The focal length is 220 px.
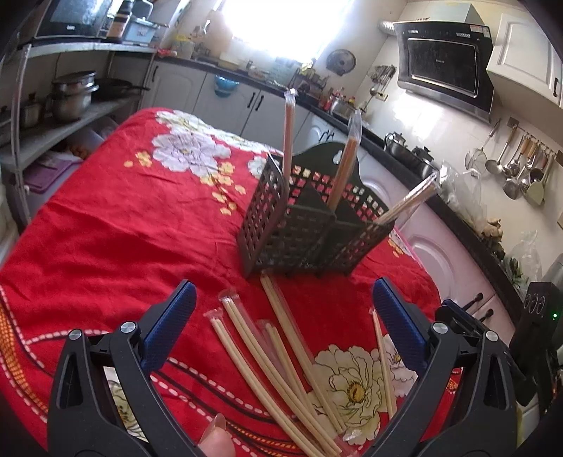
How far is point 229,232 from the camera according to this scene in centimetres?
28.1

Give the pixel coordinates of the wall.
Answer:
(478, 132)

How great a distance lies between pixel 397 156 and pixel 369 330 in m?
0.865

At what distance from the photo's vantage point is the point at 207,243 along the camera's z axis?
0.243 m

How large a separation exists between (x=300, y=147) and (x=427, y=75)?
44.88 inches

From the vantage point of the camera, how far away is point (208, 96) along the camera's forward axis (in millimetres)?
1281

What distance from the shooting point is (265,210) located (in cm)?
21.7

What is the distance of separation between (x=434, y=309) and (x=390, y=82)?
196.4cm

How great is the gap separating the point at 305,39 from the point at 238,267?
230.4 centimetres

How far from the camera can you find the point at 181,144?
1.272 feet

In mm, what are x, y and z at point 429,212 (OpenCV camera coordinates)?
(475, -39, 576)

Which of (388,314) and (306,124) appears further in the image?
(306,124)

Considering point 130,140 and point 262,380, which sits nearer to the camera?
point 262,380

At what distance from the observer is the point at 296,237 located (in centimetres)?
22.8

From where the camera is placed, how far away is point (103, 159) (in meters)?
0.258

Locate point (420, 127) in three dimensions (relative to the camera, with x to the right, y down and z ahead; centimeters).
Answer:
(98.5, -68.7, 118.7)

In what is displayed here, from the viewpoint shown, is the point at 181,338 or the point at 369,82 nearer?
the point at 181,338

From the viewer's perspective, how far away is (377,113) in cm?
161.2
